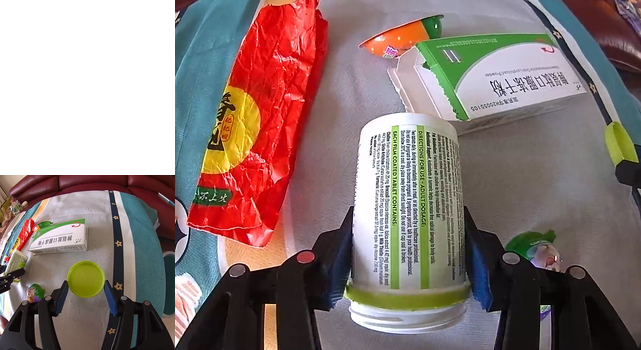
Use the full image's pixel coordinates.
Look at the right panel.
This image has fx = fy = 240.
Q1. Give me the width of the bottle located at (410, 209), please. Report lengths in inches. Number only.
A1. 1.7

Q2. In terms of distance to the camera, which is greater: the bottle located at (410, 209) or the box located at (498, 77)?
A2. box

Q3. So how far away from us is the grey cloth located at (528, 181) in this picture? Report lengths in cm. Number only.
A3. 15.6

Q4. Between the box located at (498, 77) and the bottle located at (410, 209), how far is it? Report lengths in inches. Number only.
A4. 4.5

